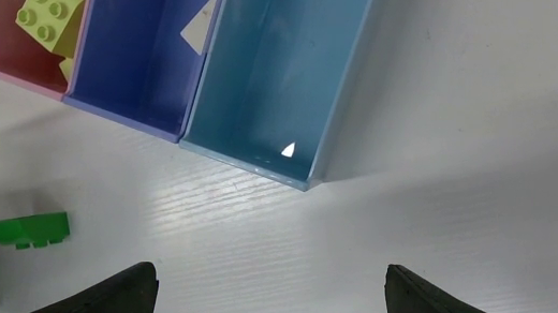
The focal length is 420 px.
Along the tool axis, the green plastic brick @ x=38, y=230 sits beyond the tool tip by 0.106 metres.
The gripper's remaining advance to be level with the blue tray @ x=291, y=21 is 0.195 metres.
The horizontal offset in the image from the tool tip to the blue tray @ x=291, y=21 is 0.008 metres right.
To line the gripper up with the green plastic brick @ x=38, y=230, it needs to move 0.174 metres left.
